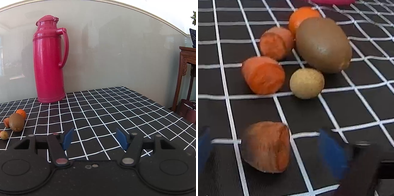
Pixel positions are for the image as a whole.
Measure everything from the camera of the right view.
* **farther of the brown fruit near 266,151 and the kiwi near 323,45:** the kiwi
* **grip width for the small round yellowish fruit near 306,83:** 2.8cm
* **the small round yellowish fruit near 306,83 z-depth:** 19.9cm
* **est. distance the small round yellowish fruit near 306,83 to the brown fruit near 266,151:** 7.7cm
